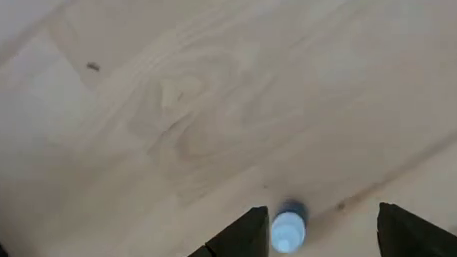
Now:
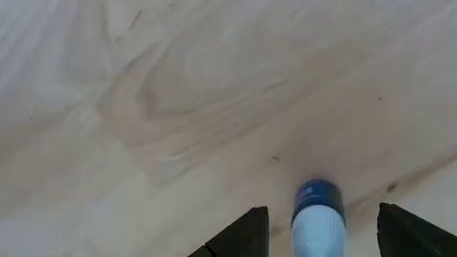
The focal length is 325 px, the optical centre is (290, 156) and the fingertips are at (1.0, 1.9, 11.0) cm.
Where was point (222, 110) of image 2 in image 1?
[230, 154]
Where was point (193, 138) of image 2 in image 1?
[209, 173]
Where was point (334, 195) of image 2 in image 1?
[302, 211]
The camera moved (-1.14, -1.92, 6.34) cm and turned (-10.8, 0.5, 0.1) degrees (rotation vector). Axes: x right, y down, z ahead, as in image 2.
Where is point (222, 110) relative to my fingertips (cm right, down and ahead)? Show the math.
Same point in image 1: (230, 154)
Lens distortion: small
With the camera's turn undone = (230, 154) rotated by (10.8, -0.5, -0.1) degrees = (226, 92)
Disparity in y = 92 - 110 = -18 px
Pixels from centre = 92 - 156 = -64 px
Depth = (focal length * move down - pixels from centre * move ahead) / disparity = (325 * (-1.92) - (-64) * 6.34) / (-18) = (-624 - (-405.76)) / (-18) = -218.24 / (-18) = 12.1 cm
Right of the camera = (x - centre x) * depth / focal length = (222 - 290) * 12.1 / 325 = -2.5 cm
Down from the camera = (y - centre y) * depth / focal length = (110 - 156) * 12.1 / 325 = -1.7 cm
Offset = (right, down, depth) - fingertips = (-2.5, -1.7, 12.1) - (1.0, 1.9, 11.0) = (-3.5, -3.6, 1.1) cm
Would the fingertips close on that exact spot? no
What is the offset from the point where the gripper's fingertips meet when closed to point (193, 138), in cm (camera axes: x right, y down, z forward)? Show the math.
Same point in image 1: (209, 173)
Lens distortion: small
With the camera's turn undone = (209, 173) rotated by (10.8, -0.5, -0.1) degrees = (205, 112)
Disparity in y = 112 - 138 = -26 px
Pixels from centre = 112 - 156 = -44 px
Depth = (focal length * move down - pixels from centre * move ahead) / disparity = (325 * (-1.92) - (-44) * 6.34) / (-26) = (-624 - (-278.96)) / (-26) = -345.04 / (-26) = 13.3 cm
Right of the camera = (x - centre x) * depth / focal length = (193 - 290) * 13.3 / 325 = -4.0 cm
Down from the camera = (y - centre y) * depth / focal length = (138 - 156) * 13.3 / 325 = -0.7 cm
Offset = (right, down, depth) - fingertips = (-4.0, -0.7, 13.3) - (1.0, 1.9, 11.0) = (-5.0, -2.6, 2.3) cm
Would the fingertips close on that exact spot? no
